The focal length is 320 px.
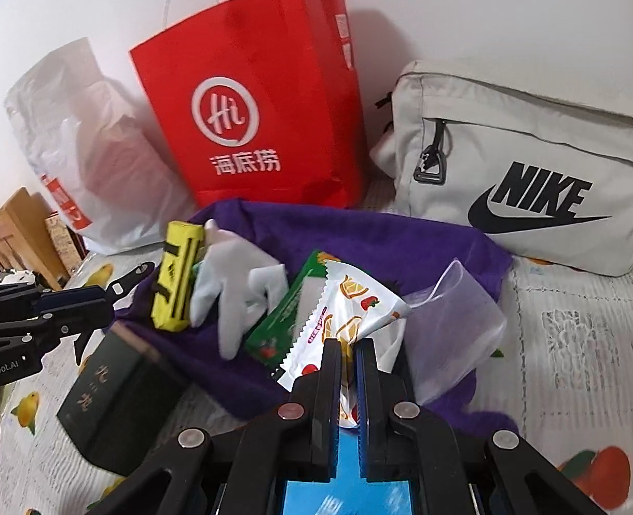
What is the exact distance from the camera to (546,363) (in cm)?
19.9

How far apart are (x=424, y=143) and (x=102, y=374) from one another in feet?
1.20

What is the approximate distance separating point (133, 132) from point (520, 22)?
54.2 cm

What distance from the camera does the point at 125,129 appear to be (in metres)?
0.38

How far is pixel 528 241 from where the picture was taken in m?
0.26

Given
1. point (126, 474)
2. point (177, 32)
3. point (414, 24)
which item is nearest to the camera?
point (126, 474)

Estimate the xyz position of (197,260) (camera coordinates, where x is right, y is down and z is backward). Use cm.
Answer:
(-11.2, 0.2, -28.6)

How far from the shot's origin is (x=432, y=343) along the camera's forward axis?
0.742ft

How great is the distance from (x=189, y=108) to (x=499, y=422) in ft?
1.35

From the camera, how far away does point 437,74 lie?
0.25 m

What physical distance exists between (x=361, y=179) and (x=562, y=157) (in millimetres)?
239

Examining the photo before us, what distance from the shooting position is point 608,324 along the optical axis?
0.20 m

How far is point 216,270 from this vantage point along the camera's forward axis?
28.1cm

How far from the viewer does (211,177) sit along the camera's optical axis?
38.8 cm

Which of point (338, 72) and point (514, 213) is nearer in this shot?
point (514, 213)

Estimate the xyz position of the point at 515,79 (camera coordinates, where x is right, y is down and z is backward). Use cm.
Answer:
(17.7, -16.7, -21.8)

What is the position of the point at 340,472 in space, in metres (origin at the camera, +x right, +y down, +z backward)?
(0.010, 0.113, -0.141)

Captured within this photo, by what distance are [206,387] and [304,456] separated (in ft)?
0.65

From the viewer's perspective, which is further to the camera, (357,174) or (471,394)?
(357,174)

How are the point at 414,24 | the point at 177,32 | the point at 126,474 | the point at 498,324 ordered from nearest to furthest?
the point at 498,324 < the point at 126,474 < the point at 177,32 < the point at 414,24

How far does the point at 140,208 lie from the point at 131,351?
234 mm

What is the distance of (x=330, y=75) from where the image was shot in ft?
0.90

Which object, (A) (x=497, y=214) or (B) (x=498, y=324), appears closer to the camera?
(B) (x=498, y=324)
